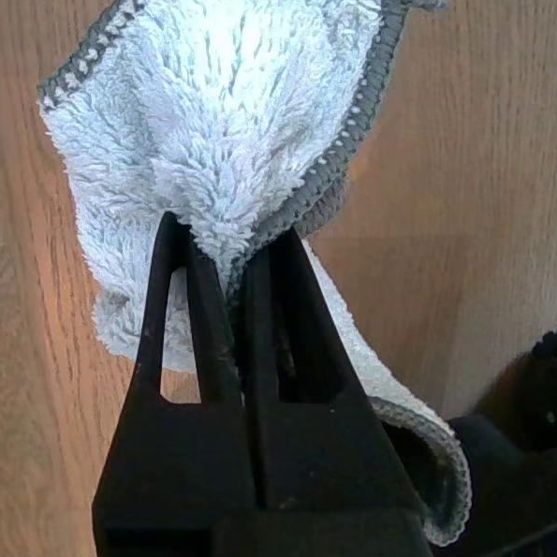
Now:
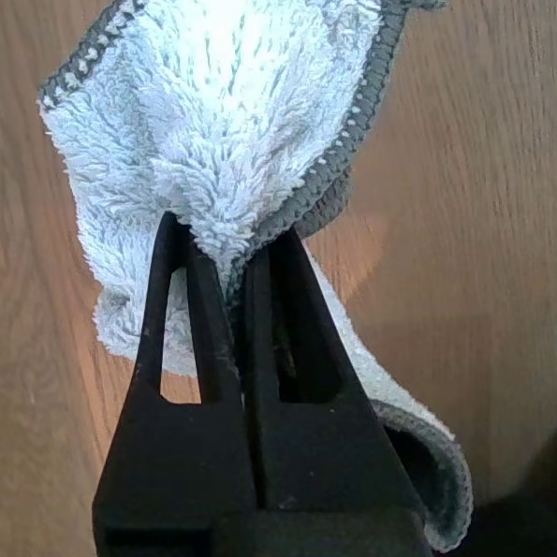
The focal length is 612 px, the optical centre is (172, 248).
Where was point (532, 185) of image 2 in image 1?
[534, 102]
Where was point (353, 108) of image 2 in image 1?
on the gripper
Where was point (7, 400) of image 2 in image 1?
out of view
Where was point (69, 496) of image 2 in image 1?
[18, 391]
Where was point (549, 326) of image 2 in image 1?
[527, 253]
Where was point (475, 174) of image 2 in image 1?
[477, 84]
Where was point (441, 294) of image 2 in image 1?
[423, 211]
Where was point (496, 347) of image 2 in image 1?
[470, 271]
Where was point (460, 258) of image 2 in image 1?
[448, 174]
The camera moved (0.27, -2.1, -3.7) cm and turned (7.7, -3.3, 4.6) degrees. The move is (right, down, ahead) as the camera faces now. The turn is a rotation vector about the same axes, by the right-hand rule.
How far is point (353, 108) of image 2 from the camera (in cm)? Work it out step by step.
Same point in image 1: it moves with the camera, so can't triangulate
Depth ≈ 10.5 cm
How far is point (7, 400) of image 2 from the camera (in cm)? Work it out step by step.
Same point in image 1: out of view, so can't triangulate
Depth ≈ 56.0 cm
